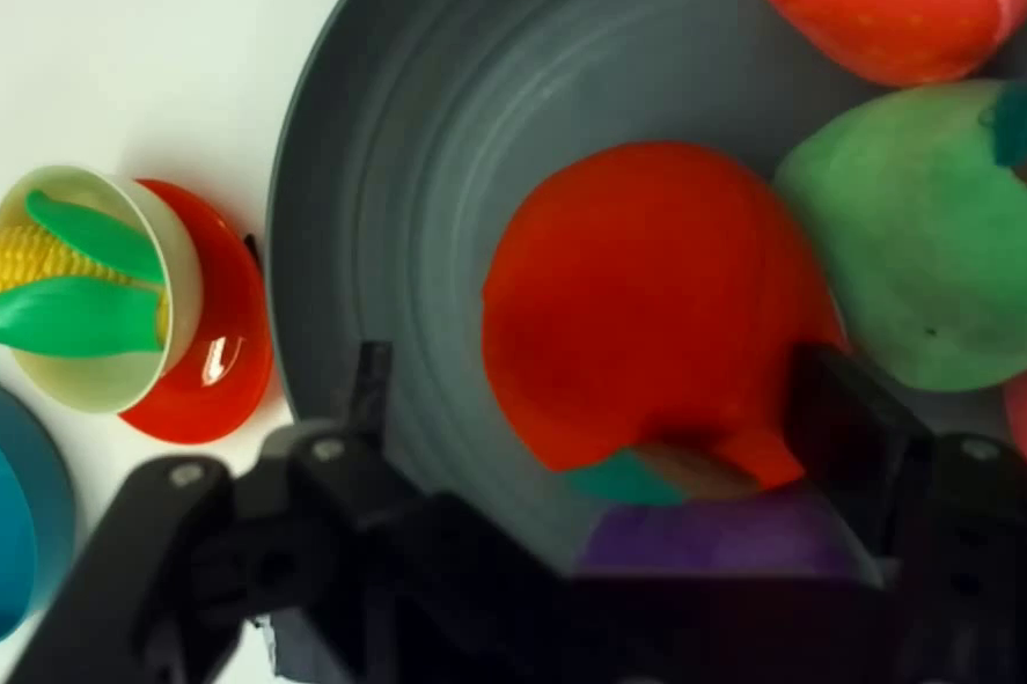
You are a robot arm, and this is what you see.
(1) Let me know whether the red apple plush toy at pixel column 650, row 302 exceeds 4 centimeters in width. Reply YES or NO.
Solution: YES
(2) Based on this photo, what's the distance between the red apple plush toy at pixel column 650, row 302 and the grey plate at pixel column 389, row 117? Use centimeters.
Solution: 11.2 centimeters
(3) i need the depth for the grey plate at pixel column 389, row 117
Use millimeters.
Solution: 245 millimeters
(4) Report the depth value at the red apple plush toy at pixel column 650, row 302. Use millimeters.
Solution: 159 millimeters
